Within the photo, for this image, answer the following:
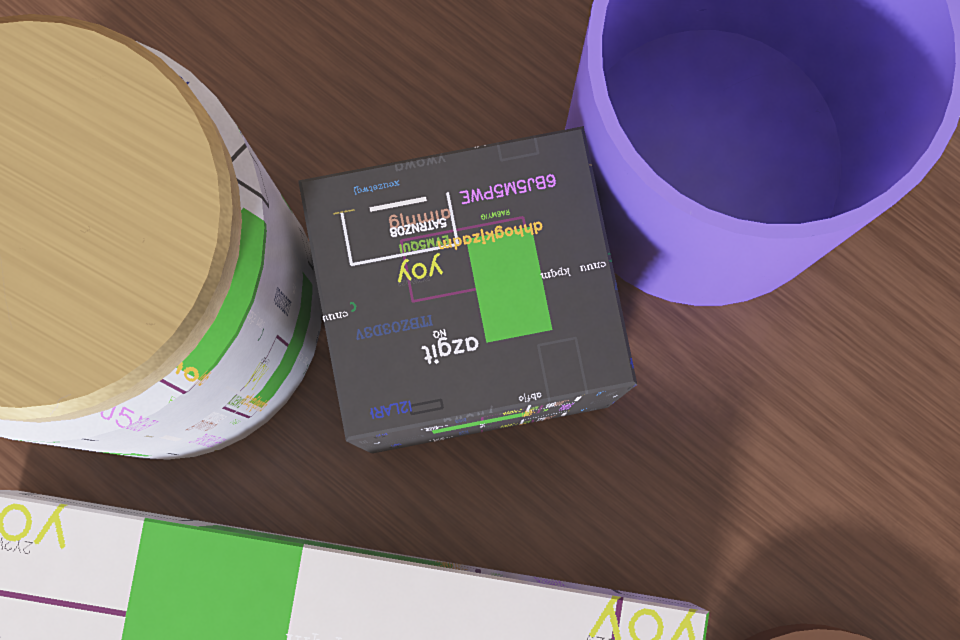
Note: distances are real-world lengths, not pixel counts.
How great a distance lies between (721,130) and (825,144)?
2.9 cm

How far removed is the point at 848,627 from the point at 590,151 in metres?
0.15

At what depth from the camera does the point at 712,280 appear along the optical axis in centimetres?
37.4

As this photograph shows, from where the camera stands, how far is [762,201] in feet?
1.37

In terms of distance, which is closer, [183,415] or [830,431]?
[183,415]

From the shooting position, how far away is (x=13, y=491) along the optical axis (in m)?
0.40

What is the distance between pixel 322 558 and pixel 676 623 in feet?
0.29

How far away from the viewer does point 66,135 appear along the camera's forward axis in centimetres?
28.3

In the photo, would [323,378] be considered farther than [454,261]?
Yes

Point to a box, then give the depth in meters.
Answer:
[467,291], 0.336 meters

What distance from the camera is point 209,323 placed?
0.29 meters

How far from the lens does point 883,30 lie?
35.9 cm

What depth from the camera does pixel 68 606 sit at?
1.218ft

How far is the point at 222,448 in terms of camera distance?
0.41 metres

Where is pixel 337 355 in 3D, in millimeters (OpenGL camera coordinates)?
(-31, -8, -335)

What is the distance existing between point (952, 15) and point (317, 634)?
0.20 meters

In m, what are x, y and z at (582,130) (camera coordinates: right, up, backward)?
(0.023, 0.043, -0.341)

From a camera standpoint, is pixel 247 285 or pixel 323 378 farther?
pixel 323 378
